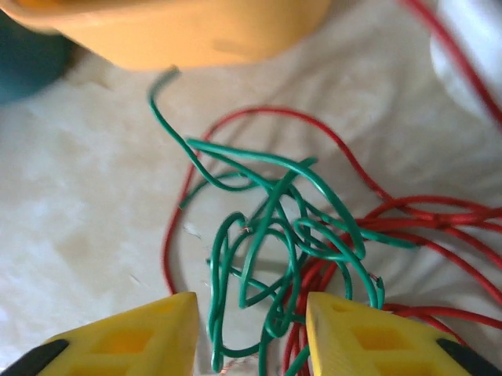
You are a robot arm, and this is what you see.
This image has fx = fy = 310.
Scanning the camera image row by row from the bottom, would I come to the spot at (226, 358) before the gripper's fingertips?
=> yes
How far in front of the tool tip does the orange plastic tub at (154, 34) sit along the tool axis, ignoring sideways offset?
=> 8.0cm
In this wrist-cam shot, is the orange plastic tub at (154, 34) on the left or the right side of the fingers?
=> left
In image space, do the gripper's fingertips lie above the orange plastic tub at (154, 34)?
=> no
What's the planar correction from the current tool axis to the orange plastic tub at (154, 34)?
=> 4.2cm to the left, then 7.6cm up
